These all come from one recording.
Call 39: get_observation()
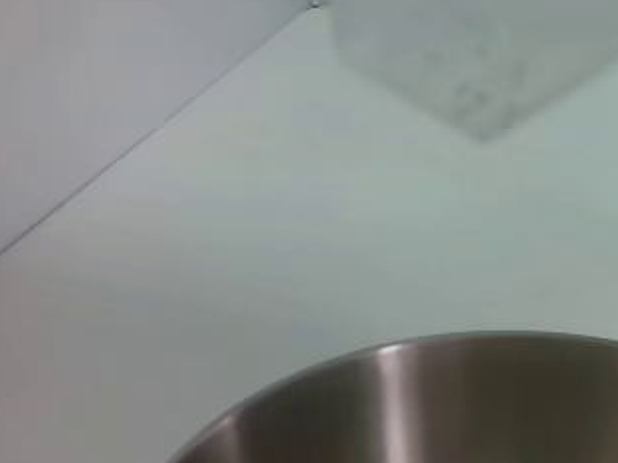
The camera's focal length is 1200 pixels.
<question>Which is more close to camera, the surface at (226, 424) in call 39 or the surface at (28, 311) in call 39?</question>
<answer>The surface at (226, 424) in call 39</answer>
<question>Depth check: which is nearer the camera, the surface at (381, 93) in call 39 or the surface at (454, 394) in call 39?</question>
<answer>The surface at (454, 394) in call 39</answer>
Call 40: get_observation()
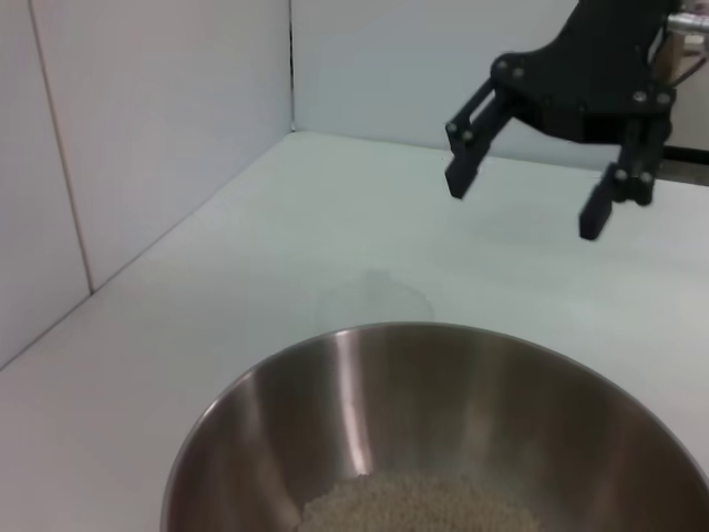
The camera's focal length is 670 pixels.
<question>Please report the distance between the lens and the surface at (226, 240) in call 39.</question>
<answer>59.8 centimeters</answer>
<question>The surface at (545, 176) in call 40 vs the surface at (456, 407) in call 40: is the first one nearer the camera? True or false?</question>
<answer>False</answer>
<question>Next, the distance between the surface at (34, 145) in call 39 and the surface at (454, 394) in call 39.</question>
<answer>29.2 centimeters</answer>
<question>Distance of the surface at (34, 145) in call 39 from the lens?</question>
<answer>59.9 centimeters</answer>
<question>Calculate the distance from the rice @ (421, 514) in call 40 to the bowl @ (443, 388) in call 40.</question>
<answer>6.8 centimeters</answer>
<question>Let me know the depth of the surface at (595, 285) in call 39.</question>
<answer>55.3 centimeters</answer>
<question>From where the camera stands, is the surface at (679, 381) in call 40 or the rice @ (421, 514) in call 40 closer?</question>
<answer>The rice @ (421, 514) in call 40</answer>
